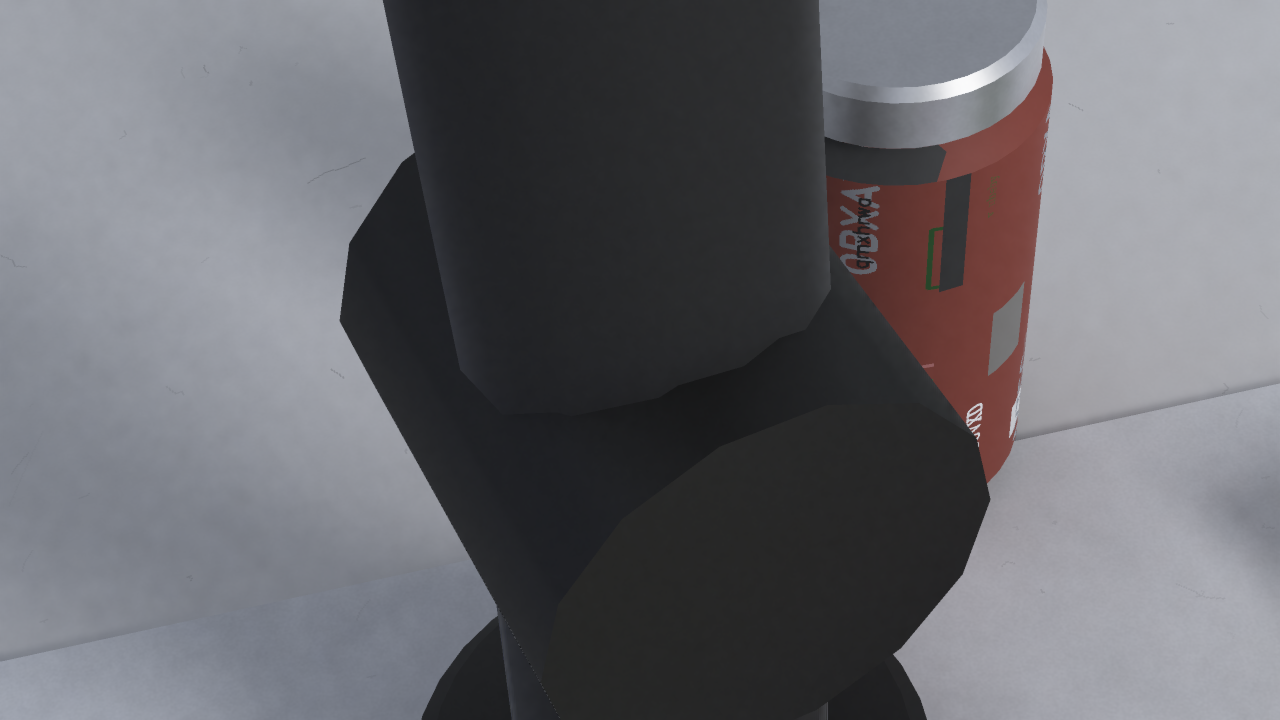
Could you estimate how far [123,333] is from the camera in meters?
0.60

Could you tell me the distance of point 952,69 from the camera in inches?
18.17

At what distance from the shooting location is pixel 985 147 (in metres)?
0.47

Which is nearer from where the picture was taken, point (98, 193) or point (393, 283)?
point (393, 283)

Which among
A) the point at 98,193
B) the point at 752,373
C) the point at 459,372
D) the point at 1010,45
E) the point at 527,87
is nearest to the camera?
the point at 527,87

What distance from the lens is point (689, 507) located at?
0.35 metres

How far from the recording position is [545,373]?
356 millimetres

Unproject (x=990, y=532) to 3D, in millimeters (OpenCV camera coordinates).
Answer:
(75, 37, 547)

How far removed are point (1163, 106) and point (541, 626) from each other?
32.9 centimetres

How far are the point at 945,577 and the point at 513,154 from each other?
11.3 centimetres

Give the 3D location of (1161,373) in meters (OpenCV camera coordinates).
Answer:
(0.118, 0.003, 0.580)

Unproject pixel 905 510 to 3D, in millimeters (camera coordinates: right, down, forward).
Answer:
(39, 22, 378)

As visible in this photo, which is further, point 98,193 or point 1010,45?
point 98,193

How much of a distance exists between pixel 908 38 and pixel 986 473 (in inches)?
4.58

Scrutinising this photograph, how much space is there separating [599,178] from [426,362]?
0.07 metres

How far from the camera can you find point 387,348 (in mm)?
398

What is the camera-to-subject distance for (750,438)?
1.145 ft

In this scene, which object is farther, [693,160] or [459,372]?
[459,372]

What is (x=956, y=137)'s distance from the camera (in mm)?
468

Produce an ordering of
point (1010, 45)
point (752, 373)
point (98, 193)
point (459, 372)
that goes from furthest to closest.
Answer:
point (98, 193) > point (1010, 45) > point (459, 372) > point (752, 373)

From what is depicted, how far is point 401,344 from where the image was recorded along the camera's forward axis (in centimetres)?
39.2

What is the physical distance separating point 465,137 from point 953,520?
105 mm

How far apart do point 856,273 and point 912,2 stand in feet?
0.17
